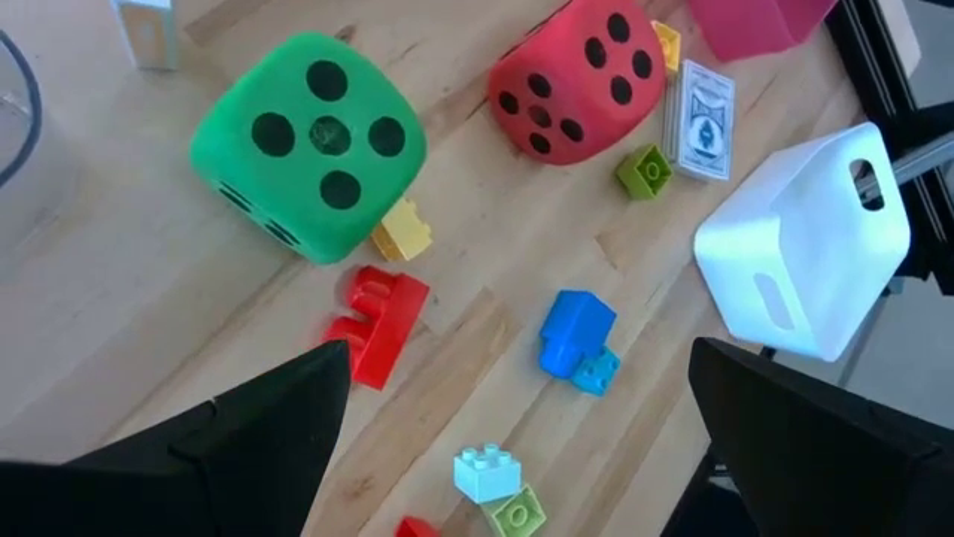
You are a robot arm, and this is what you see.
Suppose we store range-from-camera for the blue brick located at column 488, row 482 and the green die located at column 309, row 142. Which gets the maximum of the two ranges, the green die located at column 309, row 142 or the blue brick located at column 488, row 482?
Answer: the blue brick
Which way would you flick the red die located at column 577, row 82, left or right from the camera's view, to widen its gap to the green die located at column 309, row 142?
Answer: right
When listing objects in order starting from the image's left edge, does the red die located at column 577, row 82 come before or after the gripper?
Answer: after
An instruction says 'move ___ from the green die located at column 309, row 142 to reach the blue brick located at column 488, row 482' in the camera's view. Which word would make it wrong, left or right?
Answer: left
